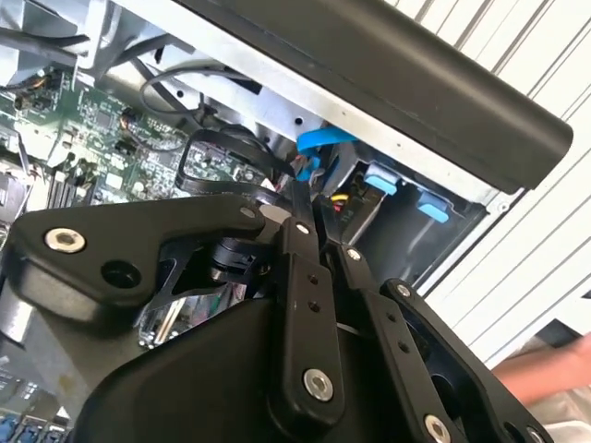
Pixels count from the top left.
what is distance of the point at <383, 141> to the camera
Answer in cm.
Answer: 15.7 centimetres.
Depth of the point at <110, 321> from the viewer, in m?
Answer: 0.066 metres.
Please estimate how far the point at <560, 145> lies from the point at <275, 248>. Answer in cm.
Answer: 13.4 centimetres.
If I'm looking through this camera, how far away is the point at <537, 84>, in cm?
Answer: 30.0 centimetres.
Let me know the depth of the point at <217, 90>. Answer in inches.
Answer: 8.6 inches.
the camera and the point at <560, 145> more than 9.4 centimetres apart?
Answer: Yes.
